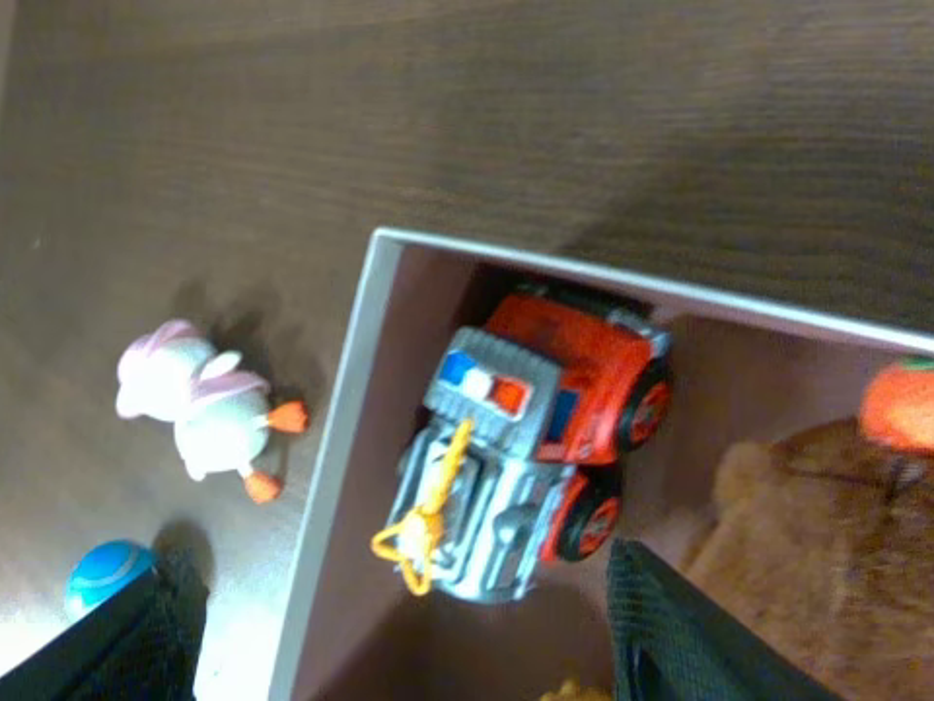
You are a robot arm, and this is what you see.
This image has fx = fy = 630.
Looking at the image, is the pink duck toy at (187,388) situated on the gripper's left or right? Left.
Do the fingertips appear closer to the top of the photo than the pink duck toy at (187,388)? No.
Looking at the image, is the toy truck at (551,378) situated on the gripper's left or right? Right.
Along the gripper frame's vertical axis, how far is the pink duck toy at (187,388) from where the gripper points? 9.9 cm down.
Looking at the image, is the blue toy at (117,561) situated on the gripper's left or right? Left.
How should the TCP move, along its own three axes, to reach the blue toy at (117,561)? 17.3 cm left, 21.7 cm down, 23.3 cm forward.
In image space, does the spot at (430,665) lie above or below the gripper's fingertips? Below.
